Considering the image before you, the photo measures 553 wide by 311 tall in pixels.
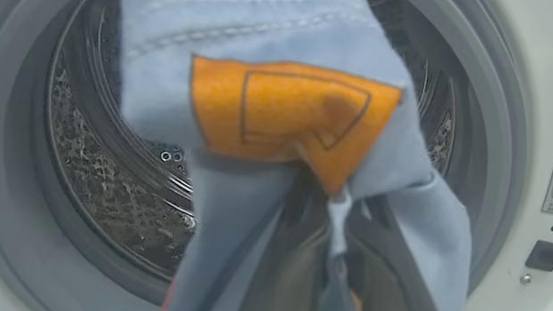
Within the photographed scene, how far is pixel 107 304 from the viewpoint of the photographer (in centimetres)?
34.3

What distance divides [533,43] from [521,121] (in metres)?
0.046

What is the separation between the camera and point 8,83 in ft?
0.799

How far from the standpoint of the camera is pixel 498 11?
21.5 centimetres

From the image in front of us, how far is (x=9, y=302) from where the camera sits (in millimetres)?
310

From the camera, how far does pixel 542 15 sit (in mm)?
214

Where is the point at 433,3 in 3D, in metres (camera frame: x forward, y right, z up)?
(0.210, 0.079, 0.077)

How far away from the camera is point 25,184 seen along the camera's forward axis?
29.5 cm

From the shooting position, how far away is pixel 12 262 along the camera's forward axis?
293mm

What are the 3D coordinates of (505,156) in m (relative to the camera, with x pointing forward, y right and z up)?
(0.249, 0.136, -0.002)

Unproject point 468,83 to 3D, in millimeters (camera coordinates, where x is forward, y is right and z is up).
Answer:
(240, 110, 41)

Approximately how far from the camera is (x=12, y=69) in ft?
0.785

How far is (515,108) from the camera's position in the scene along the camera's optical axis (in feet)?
0.774

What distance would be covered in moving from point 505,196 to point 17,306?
1.036 feet
